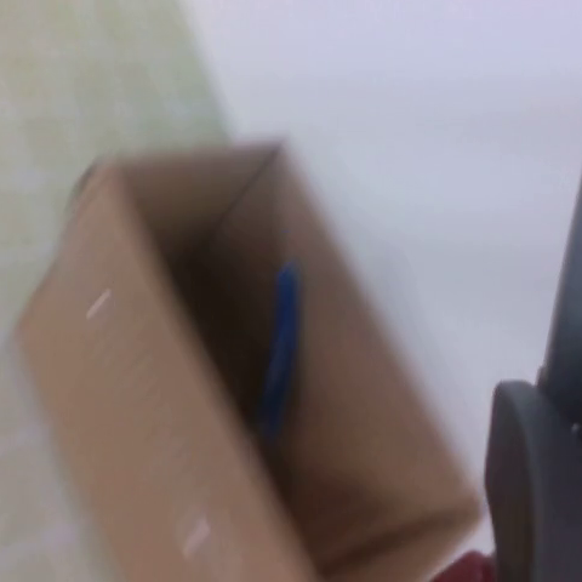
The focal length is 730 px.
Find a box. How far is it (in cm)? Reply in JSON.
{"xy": [144, 330], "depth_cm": 27.6}
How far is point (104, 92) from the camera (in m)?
0.488
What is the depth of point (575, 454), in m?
0.091
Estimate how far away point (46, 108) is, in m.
0.456
